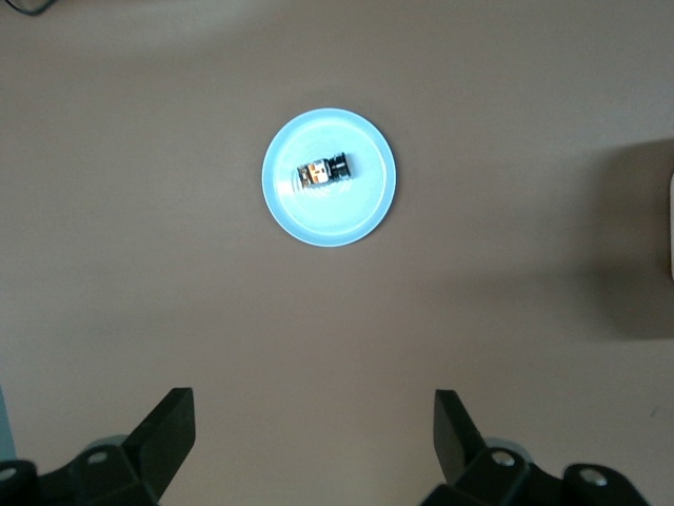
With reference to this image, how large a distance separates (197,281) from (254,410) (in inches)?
8.75

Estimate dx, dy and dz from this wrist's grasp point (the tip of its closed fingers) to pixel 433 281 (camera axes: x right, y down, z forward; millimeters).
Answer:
(141, -28, 410)

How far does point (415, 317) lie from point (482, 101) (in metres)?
0.305

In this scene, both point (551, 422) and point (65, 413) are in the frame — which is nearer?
point (551, 422)

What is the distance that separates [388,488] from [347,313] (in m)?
0.287

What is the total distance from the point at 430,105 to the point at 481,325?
1.012 ft

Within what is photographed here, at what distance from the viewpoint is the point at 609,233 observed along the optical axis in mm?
530

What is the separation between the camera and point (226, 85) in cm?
57.6

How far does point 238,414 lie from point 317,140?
442 mm

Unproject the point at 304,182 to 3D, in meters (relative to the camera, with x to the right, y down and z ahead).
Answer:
(-0.048, -0.100, 0.550)

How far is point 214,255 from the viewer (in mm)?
617

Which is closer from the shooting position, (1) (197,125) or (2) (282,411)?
(1) (197,125)

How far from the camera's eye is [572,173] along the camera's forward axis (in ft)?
1.726

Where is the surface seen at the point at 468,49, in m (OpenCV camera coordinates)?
(0.165, -0.269, 0.523)

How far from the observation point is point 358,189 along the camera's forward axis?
563mm

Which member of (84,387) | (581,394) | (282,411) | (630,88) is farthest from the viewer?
(84,387)

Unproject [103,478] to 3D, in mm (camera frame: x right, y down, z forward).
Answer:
(-56, 52, 96)

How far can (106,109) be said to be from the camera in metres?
0.608

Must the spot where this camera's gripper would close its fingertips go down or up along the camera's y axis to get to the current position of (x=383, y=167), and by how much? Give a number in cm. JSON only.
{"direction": "up", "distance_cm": 18.4}

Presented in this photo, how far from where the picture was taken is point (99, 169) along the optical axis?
624mm

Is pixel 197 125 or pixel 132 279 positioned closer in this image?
pixel 197 125

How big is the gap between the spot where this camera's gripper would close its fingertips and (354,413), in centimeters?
49.1

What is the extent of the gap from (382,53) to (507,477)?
54.8cm

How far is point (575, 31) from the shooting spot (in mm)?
502

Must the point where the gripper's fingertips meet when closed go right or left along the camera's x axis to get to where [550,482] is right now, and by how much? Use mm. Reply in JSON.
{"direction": "right", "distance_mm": 64}

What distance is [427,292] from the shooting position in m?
0.578

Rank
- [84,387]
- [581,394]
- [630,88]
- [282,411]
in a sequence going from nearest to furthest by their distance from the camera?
[630,88] < [581,394] < [282,411] < [84,387]
